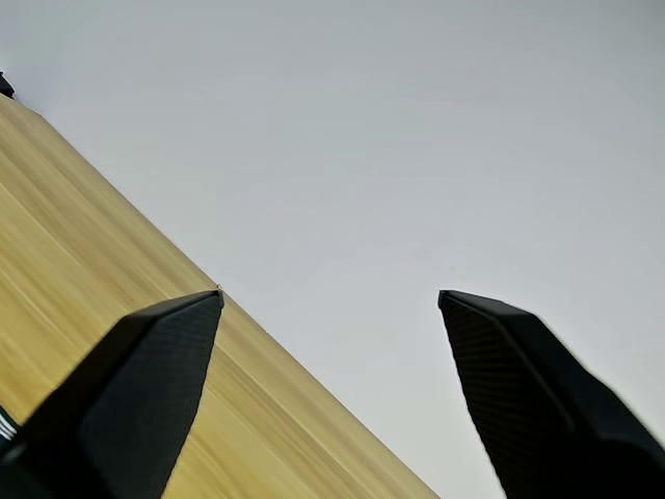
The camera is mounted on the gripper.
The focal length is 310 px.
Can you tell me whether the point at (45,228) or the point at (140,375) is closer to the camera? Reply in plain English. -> The point at (140,375) is closer to the camera.
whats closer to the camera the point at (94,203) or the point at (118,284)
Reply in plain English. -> The nearer one is the point at (118,284).
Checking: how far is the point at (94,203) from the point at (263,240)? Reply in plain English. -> Looks like 36.4 cm.
